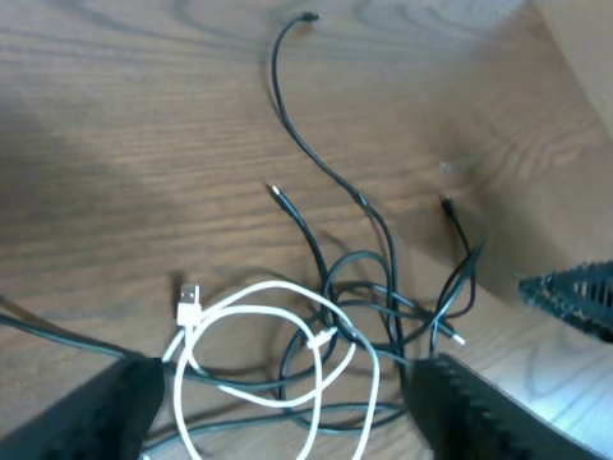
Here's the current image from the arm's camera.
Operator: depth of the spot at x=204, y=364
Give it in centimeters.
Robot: approximately 27.5cm
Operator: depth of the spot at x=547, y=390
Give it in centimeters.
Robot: approximately 45.4cm
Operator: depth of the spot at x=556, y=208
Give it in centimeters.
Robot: approximately 60.3cm
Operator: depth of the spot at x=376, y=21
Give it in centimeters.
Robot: approximately 53.2cm
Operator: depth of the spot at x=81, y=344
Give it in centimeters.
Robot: approximately 24.0cm
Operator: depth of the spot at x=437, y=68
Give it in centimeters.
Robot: approximately 56.9cm
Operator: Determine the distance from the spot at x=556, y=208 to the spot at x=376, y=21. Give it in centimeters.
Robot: approximately 36.4cm
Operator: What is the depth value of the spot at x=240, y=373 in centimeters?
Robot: approximately 28.6cm
